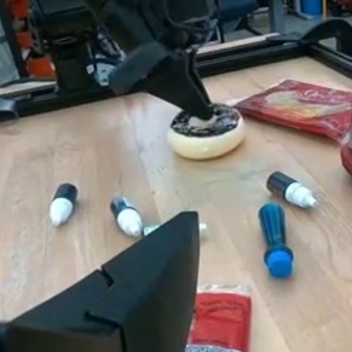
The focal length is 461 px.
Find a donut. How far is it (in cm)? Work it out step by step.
Position in the image: (208, 137)
Opposite edges: (168, 140), (243, 123)
Size in pixels = √((243 - 168)² + (140 - 123)²) = 77 px
Actual size ≈ 8.1 cm
Depth = focal length · actual size / size in pixels = 461 · 8.1 / 77 = 48.5 cm
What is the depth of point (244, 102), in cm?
57.3
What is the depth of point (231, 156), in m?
0.475
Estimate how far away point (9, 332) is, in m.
0.035
